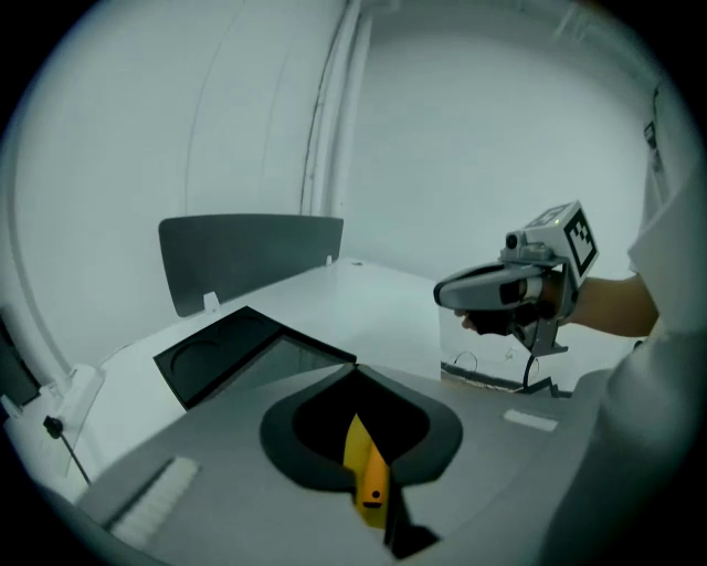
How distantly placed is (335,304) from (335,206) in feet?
2.01

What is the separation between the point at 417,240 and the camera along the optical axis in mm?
928

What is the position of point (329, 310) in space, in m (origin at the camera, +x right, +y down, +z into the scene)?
(-0.071, 0.086, 0.499)

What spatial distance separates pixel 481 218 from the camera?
75.3cm

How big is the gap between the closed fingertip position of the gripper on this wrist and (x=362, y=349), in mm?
277

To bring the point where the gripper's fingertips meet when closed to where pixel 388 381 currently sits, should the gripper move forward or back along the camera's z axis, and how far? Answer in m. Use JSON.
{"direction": "back", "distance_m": 0.031}

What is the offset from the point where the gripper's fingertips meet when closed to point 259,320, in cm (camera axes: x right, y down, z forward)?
(-18.5, 1.9, 17.6)

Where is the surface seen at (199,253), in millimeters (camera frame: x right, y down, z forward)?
(-367, -67, 312)

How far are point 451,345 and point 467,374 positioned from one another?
1.128ft

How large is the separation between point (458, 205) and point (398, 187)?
0.35m

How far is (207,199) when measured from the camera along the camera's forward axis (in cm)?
36.4

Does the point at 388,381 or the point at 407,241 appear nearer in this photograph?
the point at 388,381

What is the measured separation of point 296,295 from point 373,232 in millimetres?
662

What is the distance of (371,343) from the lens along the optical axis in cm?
39.1

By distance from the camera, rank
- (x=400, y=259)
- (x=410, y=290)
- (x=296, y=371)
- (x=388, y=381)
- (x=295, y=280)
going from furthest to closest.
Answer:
(x=400, y=259) → (x=410, y=290) → (x=295, y=280) → (x=296, y=371) → (x=388, y=381)

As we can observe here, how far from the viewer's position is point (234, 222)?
1.225 feet

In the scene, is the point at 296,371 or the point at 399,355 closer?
the point at 296,371

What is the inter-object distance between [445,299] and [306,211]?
0.76 metres

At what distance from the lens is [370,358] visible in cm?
34.5

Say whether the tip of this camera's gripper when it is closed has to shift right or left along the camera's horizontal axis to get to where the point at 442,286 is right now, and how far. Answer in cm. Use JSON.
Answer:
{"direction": "right", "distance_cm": 7.9}

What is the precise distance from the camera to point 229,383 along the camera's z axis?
0.17 m

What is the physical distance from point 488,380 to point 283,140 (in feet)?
6.62

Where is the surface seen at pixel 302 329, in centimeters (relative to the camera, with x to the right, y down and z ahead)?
(-12.6, 11.9, 39.5)

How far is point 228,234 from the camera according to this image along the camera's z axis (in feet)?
1.21

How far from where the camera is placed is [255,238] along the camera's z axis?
0.45 meters

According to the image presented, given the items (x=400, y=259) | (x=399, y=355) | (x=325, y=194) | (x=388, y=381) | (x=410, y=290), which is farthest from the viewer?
(x=400, y=259)

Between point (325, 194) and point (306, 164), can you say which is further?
point (325, 194)
